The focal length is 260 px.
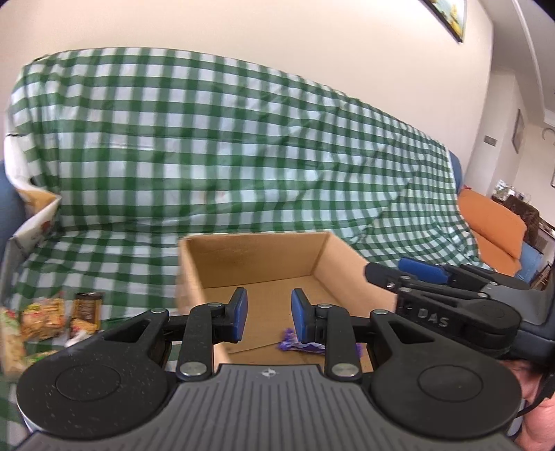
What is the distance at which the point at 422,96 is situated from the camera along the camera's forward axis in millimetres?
1006

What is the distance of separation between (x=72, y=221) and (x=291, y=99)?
0.614 meters

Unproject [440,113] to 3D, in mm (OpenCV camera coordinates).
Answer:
(973, -679, 1125)

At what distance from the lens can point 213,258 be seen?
39.1 centimetres

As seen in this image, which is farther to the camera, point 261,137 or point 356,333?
point 261,137

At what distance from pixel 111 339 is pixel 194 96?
57.0cm

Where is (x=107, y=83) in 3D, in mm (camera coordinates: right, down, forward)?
(-350, -319, 404)

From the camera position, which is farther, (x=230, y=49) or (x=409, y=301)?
(x=230, y=49)

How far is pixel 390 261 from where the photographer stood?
0.722m

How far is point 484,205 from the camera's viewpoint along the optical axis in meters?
1.032

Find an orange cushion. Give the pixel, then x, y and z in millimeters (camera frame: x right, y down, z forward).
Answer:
[492, 226], at (1117, -32, 941)

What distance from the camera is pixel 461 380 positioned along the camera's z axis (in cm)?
4.5

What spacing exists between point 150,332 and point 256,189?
22.36 inches

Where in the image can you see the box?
(263, 256)

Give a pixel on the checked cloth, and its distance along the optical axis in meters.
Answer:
(207,156), 0.559 meters

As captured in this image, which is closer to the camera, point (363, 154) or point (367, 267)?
point (367, 267)

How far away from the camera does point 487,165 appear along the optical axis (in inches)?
83.08

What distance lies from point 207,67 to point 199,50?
5.84 inches

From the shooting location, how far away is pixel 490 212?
984 mm

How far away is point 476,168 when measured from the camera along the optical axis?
215.8 centimetres
